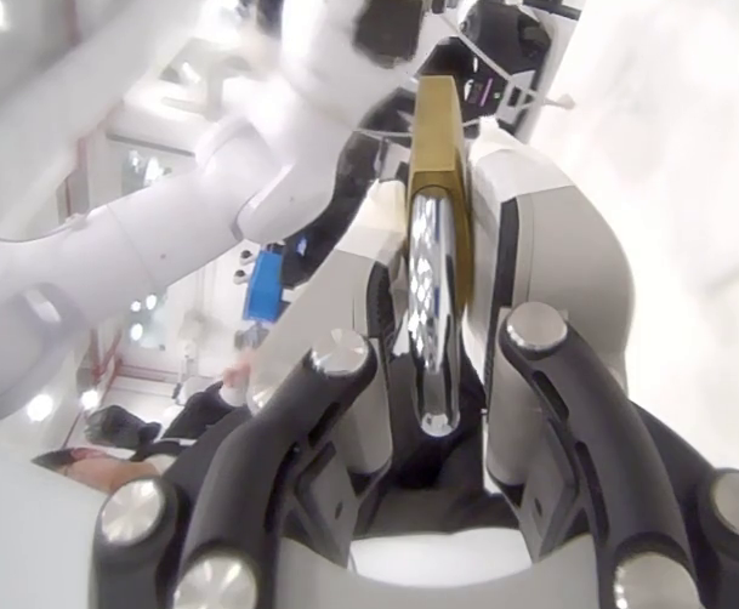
Question: Estimate how far from the lens the chrome shackle located at x=428, y=279 is. Give it in cm.
Answer: approximately 10.4 cm

Question: Find the distance between pixel x=614, y=528 and the camera. Give it in cm.
Answer: approximately 6.5 cm

Question: Depth to pixel x=301, y=574, please. Give it in cm.
Answer: approximately 6.9 cm

Question: Along the viewing direction, how far away is pixel x=737, y=457 in cm?
Answer: approximately 26.5 cm

Question: whether pixel x=143, y=557 is farther from the viewer than pixel x=581, y=49
Answer: no

